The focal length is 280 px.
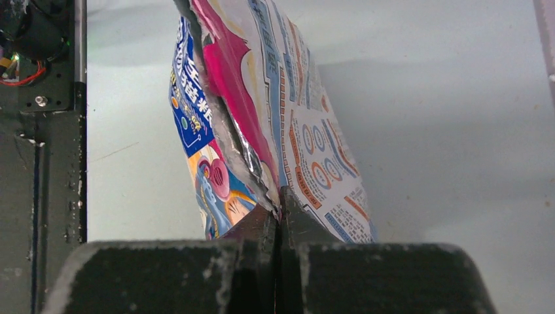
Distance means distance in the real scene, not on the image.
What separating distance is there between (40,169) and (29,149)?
32 millimetres

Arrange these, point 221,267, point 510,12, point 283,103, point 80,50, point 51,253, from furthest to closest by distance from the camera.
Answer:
point 510,12 > point 80,50 > point 51,253 > point 283,103 > point 221,267

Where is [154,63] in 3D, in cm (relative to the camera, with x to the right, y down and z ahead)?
(-18.6, -14.0, 41.5)

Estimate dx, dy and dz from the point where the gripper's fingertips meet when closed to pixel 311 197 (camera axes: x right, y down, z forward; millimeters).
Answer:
(19, 5, 12)

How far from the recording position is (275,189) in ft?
0.364

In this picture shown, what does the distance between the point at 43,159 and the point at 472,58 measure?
0.653 meters

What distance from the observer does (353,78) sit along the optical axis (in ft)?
1.393

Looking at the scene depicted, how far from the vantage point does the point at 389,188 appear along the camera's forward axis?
1.336 feet

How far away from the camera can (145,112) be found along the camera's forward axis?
406mm

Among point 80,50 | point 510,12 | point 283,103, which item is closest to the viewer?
point 283,103

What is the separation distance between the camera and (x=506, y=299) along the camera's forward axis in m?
0.396

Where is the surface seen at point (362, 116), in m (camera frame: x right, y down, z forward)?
(0.122, -0.060, 0.418)

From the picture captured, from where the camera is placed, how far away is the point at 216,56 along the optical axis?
0.102 metres

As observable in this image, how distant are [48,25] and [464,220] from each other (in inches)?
24.96

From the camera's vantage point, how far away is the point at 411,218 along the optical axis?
0.404 metres

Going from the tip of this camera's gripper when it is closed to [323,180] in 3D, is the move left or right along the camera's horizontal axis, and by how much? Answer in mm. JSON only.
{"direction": "right", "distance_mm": 29}

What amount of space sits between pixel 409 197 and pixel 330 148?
0.844 feet

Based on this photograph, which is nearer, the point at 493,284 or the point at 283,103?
the point at 283,103

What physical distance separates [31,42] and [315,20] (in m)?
0.383

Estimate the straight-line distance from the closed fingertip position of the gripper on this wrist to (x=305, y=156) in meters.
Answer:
0.032

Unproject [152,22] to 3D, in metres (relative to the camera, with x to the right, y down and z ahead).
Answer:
(-0.193, -0.203, 0.422)

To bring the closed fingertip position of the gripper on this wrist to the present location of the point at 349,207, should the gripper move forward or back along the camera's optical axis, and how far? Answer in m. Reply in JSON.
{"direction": "forward", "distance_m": 0.043}

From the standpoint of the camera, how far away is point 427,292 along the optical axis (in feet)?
0.100

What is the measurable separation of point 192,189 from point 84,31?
0.288 meters

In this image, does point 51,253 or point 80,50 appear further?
point 80,50

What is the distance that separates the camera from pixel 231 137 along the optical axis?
0.342 feet
